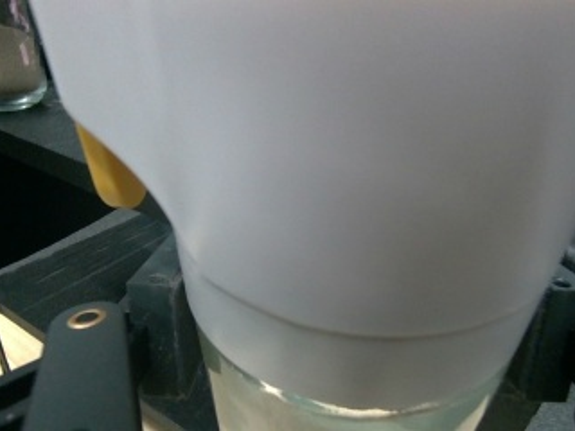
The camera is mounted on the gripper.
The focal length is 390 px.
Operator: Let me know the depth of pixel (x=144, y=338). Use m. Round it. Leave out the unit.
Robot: 0.07
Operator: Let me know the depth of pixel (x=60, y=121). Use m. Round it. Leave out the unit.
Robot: 0.25
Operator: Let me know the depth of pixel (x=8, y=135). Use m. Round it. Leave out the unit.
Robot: 0.23
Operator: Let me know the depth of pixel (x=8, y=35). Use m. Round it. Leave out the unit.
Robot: 0.24
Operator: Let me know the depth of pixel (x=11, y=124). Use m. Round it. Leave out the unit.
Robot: 0.24
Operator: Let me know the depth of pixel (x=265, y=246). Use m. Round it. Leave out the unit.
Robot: 0.05
